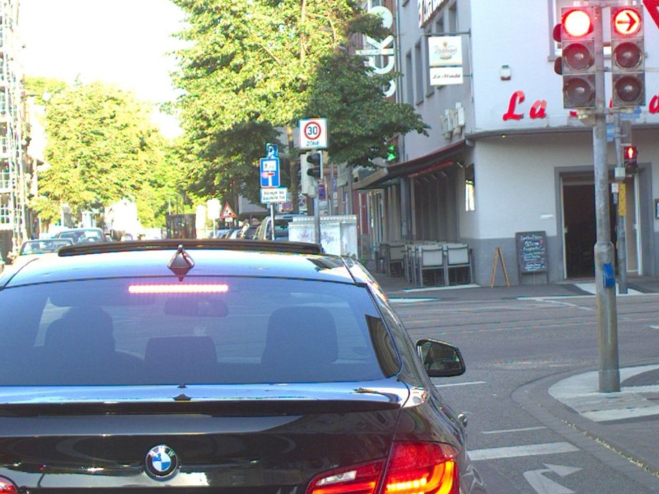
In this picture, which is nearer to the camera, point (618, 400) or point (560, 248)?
point (618, 400)

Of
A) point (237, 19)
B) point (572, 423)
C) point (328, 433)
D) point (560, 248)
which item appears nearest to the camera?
point (328, 433)

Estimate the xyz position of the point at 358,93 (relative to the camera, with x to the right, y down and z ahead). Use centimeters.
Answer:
(66, -344, 5006)

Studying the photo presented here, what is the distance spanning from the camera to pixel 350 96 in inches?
1956

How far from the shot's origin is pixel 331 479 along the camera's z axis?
18.9 feet

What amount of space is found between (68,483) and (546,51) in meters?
41.8

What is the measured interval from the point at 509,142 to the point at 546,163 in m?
0.91

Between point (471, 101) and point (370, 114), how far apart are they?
317cm

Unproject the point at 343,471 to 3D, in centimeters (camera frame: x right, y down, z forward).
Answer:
(4, 57, 569)

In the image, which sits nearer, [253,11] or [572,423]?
[572,423]

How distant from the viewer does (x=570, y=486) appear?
12234 millimetres

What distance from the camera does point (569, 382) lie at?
1989 cm

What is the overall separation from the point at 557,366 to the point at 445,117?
38161 millimetres

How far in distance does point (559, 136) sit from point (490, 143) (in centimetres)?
148

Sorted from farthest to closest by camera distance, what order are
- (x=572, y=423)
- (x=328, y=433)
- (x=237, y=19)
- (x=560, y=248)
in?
(x=237, y=19) > (x=560, y=248) > (x=572, y=423) > (x=328, y=433)

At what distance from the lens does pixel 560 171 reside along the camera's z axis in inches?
1849

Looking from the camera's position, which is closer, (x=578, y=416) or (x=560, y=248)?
(x=578, y=416)

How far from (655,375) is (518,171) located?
27.2 metres

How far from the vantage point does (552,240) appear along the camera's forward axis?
46.9m

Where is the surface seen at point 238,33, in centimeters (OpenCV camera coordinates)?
(-205, -480, 5014)

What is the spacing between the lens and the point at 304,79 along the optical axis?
1978 inches

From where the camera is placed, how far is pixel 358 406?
18.5ft

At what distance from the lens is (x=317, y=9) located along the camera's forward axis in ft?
167
